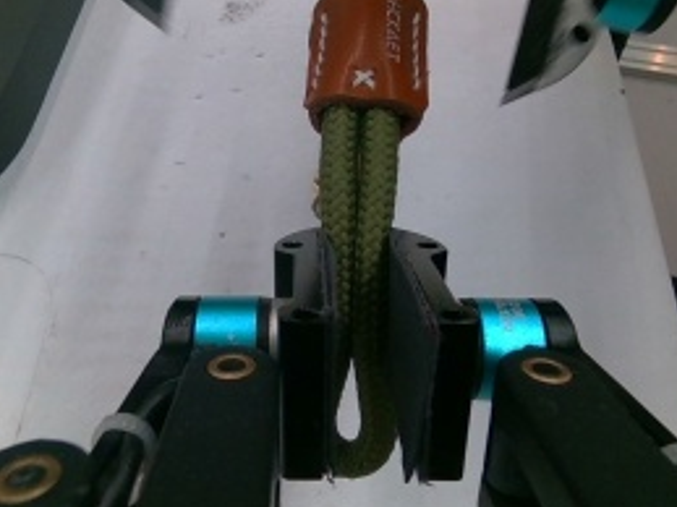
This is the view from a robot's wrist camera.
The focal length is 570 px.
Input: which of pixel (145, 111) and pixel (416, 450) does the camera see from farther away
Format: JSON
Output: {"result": "pixel (145, 111)"}
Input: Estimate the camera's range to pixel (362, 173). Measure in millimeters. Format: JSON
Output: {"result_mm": 95}
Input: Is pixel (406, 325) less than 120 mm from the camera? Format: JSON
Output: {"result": true}
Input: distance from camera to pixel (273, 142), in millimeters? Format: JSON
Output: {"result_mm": 278}
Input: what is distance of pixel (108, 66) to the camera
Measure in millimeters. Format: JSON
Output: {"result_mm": 289}
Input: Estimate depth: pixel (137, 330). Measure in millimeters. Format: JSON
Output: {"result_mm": 225}
